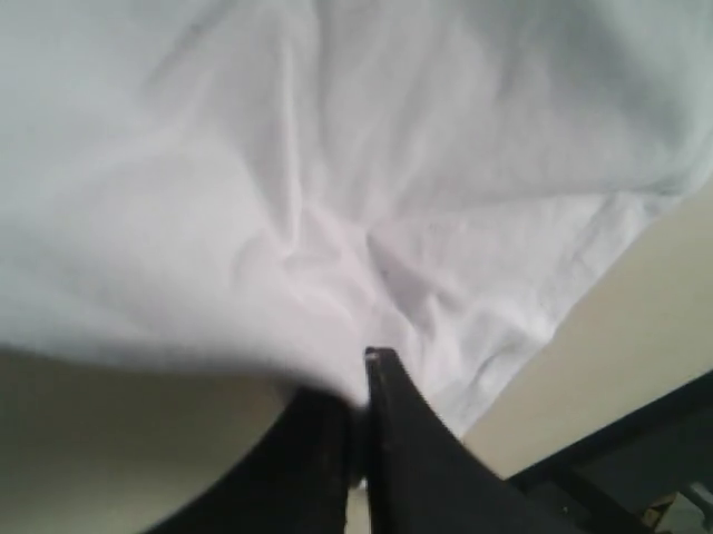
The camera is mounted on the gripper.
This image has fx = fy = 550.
How far is the spot at 384,506 from me, looking through this camera? Reply in plain English.
The depth is 7.3 centimeters.
Guess how far the spot at 291,37 is from the lens. Reply in plain English.
11.5 centimeters or so.
The spot at 458,358 and the spot at 119,504: which one is nearer to the camera? Reply in plain English.
The spot at 119,504 is closer to the camera.
Straight-line distance, the spot at 250,436 to the spot at 431,243? Reply in plain English.
It's about 7.5 centimeters.
Find the depth of the spot at 250,436. Reply in plain English.
It's about 14.9 centimeters away.
Does the spot at 611,288 or the spot at 431,243 sit farther from the camera? Reply in plain English.
It's the spot at 611,288.
distance the spot at 119,504 and the spot at 384,506
Reply in plain English.
Close to 9.1 centimeters.
